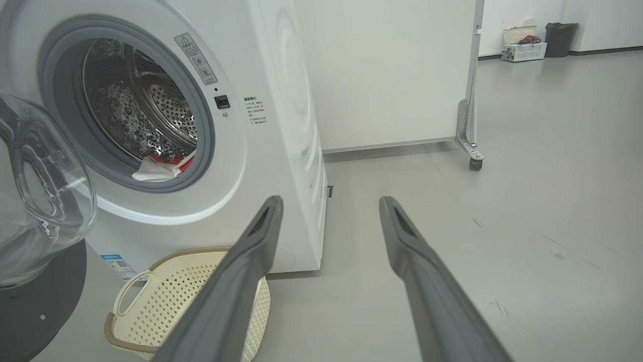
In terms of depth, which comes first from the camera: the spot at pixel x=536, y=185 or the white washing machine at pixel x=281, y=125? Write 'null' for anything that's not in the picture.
Pretty sure it's the white washing machine at pixel x=281, y=125.

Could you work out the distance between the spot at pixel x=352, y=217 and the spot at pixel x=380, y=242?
Looks like 144 millimeters.

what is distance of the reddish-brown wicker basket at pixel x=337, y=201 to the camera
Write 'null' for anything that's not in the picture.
null

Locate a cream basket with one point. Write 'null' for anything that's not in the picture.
x=165, y=302

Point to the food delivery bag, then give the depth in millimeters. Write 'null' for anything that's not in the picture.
null

